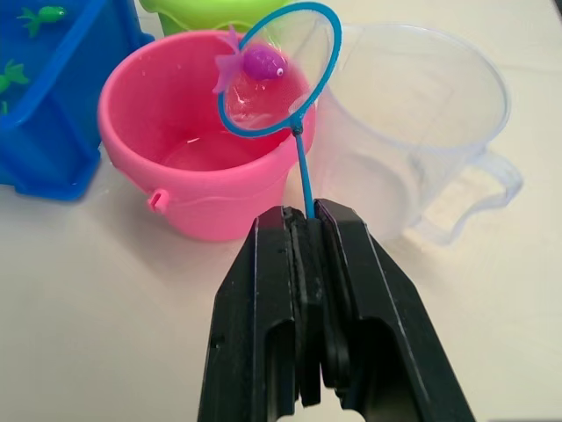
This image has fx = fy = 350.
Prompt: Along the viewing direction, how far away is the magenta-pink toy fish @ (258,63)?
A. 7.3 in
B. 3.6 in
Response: A. 7.3 in

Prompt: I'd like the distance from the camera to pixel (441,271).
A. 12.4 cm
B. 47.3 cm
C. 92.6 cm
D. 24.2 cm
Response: D. 24.2 cm

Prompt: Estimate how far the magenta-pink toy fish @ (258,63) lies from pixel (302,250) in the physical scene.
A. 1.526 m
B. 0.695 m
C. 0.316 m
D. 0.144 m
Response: D. 0.144 m

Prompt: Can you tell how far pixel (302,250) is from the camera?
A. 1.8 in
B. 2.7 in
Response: B. 2.7 in

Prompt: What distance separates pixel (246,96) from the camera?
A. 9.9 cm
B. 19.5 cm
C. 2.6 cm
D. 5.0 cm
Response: B. 19.5 cm

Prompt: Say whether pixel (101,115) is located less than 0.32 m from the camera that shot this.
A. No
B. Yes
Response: B. Yes

